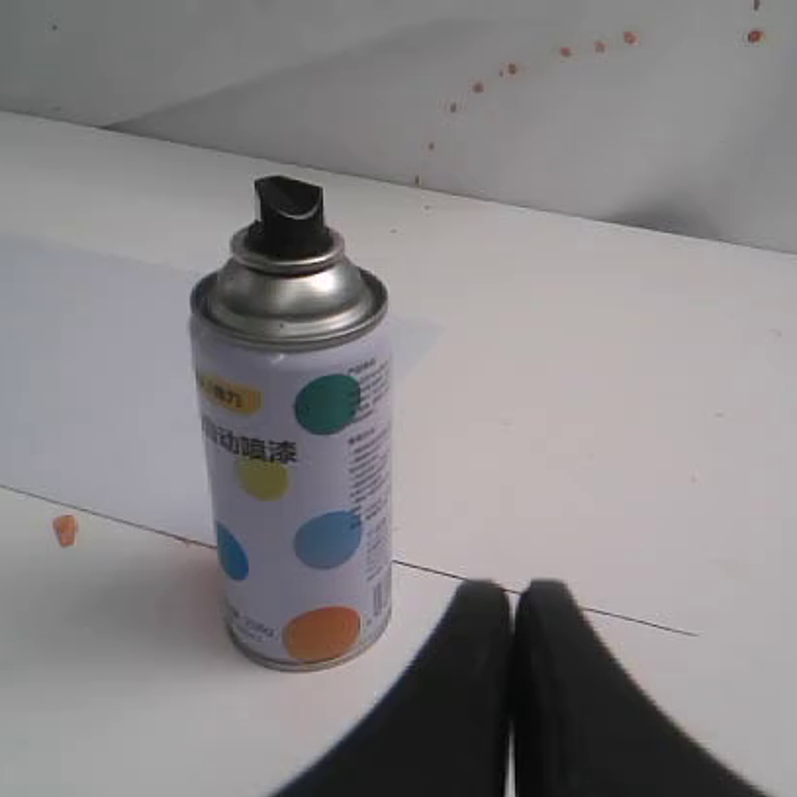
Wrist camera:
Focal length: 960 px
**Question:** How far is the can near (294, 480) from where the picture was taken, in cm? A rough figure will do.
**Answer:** 29

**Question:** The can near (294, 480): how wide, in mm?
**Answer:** 58

